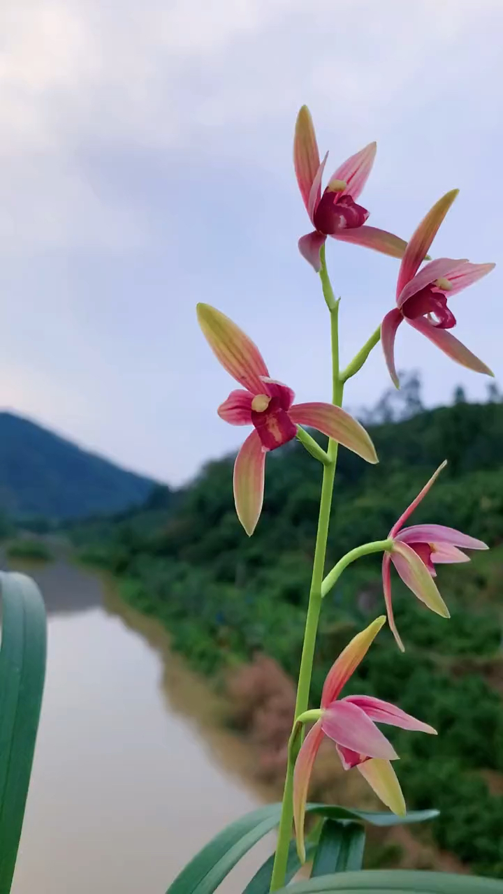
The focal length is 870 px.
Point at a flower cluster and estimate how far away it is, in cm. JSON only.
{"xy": [342, 428], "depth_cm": 18.4}
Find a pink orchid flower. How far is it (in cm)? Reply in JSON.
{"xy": [353, 734], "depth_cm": 18.5}
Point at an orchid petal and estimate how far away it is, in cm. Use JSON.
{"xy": [303, 781], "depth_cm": 18.8}
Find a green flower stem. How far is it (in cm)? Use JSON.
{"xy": [353, 558], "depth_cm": 20.4}
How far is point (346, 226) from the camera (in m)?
0.204
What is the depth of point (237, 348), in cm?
18.5
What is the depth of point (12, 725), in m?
0.248
